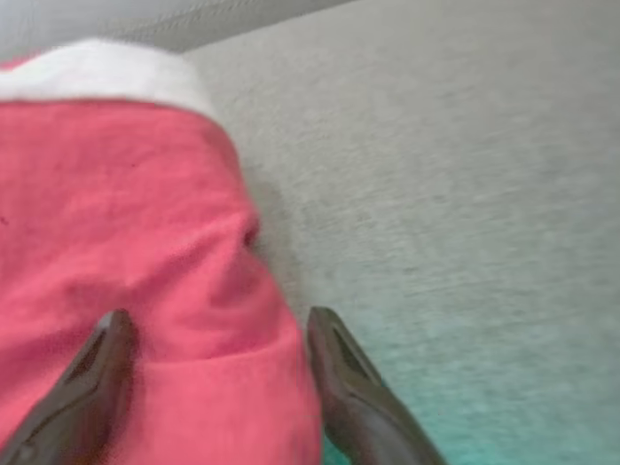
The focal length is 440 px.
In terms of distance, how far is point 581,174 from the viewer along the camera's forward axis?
5.45 inches

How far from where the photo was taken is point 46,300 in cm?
8.8

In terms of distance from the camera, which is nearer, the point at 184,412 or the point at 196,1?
the point at 184,412

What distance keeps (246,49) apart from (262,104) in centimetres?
5.9

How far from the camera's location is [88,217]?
9.9 centimetres

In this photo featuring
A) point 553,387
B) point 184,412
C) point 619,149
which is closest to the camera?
point 184,412

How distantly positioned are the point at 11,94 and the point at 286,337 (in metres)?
0.096

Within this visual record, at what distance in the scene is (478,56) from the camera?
18.7 centimetres

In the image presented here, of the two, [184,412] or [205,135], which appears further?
[205,135]

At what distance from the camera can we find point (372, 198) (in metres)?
0.138

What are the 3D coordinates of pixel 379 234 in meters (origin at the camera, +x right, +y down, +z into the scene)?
(0.018, 0.001, 0.128)

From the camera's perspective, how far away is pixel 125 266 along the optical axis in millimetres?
96

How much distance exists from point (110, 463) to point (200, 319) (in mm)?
34

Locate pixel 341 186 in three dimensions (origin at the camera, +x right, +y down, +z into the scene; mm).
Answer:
(9, -14, 142)

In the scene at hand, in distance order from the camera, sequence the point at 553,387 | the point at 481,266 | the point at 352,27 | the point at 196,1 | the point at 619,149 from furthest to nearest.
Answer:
the point at 196,1
the point at 352,27
the point at 619,149
the point at 481,266
the point at 553,387

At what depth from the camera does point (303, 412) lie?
0.081 meters

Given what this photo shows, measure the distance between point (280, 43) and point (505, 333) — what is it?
0.170 m

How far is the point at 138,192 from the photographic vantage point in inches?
4.09

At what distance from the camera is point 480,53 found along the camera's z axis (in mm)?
189

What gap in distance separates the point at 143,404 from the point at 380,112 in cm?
12.8

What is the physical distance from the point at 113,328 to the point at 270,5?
35.4 cm

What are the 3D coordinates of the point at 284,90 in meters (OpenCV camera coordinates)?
(-0.011, -0.057, 0.187)
